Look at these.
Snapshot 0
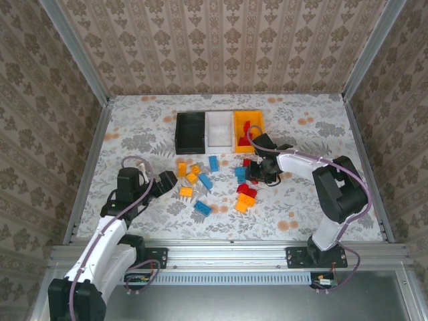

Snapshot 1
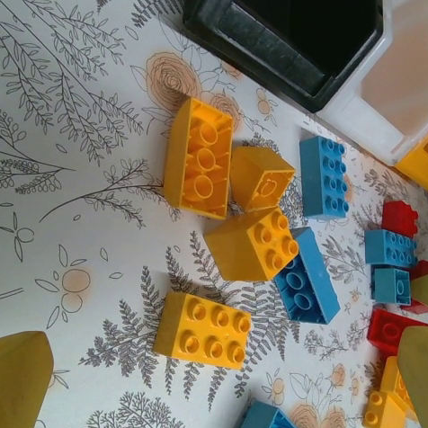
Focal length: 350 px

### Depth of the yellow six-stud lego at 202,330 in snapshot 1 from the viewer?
7.1 inches

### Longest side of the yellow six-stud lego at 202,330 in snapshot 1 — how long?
2.0 inches

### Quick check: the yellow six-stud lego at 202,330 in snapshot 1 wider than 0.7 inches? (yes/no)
yes

